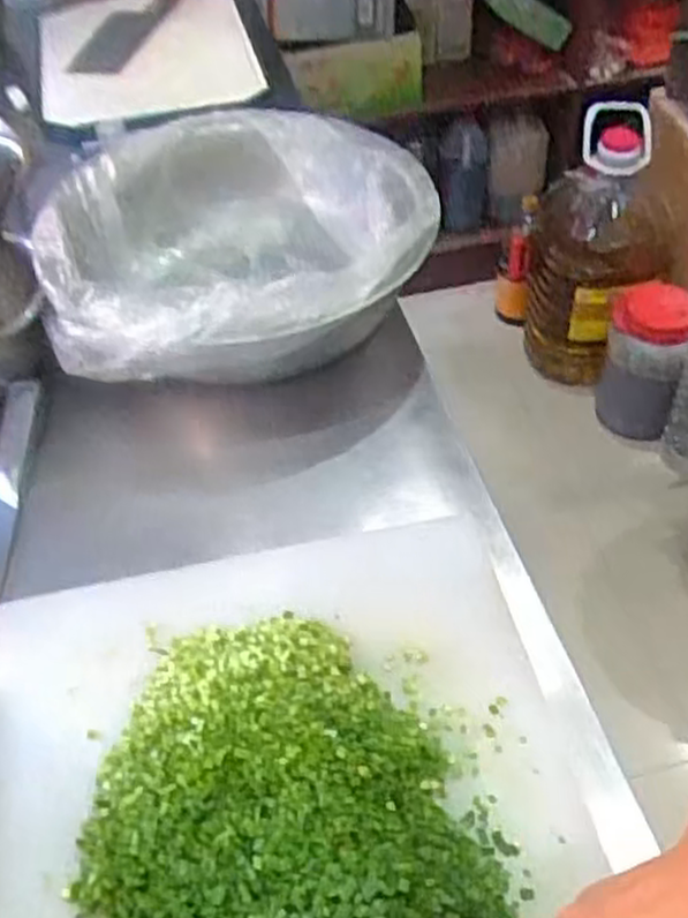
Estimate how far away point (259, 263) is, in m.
0.773
